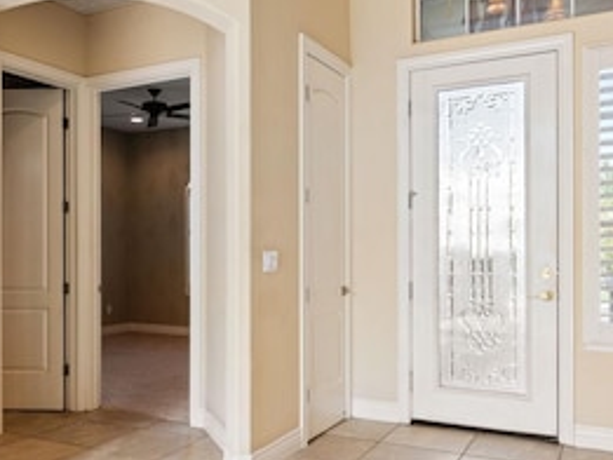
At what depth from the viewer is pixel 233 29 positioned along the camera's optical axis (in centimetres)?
342

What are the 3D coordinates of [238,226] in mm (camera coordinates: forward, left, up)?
(3408, 380, 16)

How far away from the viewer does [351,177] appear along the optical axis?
4735 millimetres

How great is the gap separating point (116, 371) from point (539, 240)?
4.35m

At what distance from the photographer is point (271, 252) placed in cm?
361

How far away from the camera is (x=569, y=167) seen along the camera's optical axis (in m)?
4.19

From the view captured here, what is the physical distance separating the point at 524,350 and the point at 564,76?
1.72 m

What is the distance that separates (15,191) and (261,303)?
231 centimetres

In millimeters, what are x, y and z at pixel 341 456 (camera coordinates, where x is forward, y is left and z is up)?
(3836, -185, -1346)

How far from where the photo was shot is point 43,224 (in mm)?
4587

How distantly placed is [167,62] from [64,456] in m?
2.68

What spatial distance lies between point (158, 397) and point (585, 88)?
12.7ft

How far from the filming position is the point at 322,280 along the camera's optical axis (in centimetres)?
431

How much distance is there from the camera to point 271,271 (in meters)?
3.61

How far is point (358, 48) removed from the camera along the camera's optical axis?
475cm

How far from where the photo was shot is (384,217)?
466 cm

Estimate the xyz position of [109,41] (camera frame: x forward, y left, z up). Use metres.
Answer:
(4.65, 1.47, 1.39)

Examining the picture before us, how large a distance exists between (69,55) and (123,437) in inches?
108
